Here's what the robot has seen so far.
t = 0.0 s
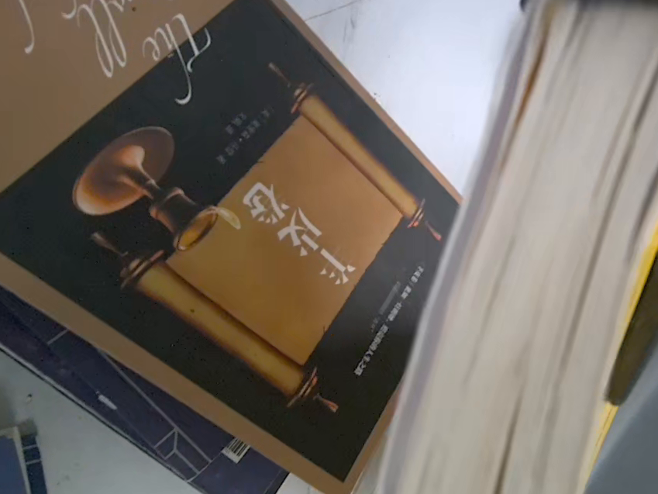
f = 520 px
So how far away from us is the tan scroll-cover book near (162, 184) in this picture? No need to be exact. approx. 209 mm
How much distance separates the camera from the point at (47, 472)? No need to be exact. approx. 244 mm
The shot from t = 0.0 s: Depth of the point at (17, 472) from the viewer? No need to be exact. approx. 220 mm
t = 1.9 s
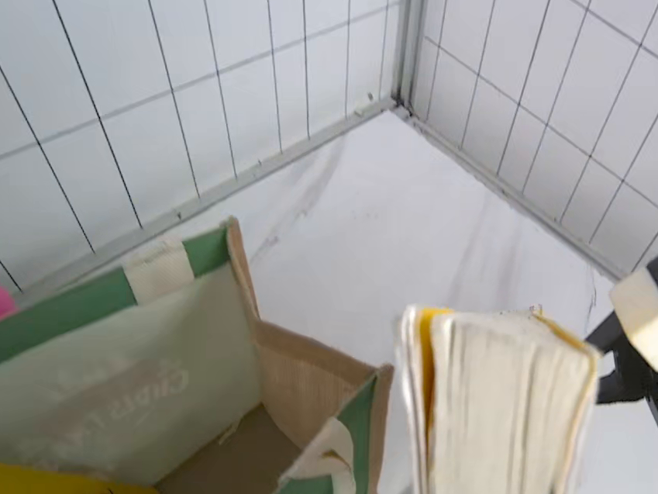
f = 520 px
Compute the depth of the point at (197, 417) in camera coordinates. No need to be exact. approx. 512 mm
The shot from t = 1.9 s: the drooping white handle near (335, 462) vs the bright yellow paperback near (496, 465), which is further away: the drooping white handle
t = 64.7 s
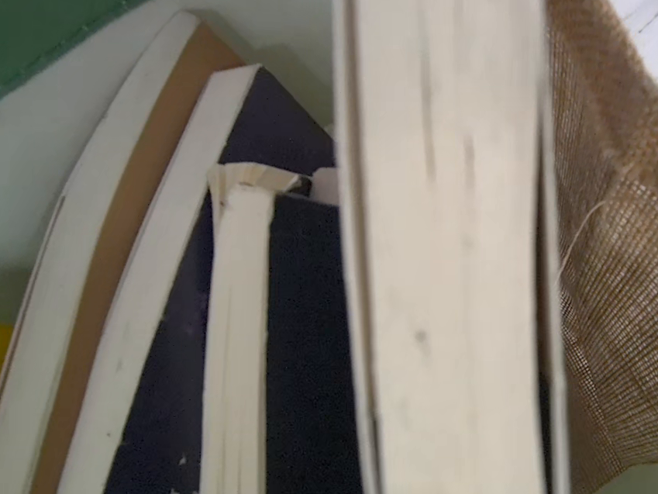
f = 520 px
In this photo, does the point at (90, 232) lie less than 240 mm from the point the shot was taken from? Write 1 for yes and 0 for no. 1
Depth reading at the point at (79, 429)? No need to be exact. approx. 139 mm
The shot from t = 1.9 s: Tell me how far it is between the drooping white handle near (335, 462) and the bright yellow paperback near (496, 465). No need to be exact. approx. 288 mm
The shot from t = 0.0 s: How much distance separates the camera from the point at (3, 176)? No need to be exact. approx. 191 mm
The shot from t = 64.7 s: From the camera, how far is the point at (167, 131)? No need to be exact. approx. 160 mm
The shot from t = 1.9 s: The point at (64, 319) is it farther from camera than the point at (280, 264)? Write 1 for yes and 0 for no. 0
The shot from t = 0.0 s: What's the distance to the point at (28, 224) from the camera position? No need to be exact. approx. 190 mm
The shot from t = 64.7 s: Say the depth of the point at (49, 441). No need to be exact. approx. 139 mm
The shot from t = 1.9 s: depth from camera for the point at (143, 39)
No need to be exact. approx. 619 mm
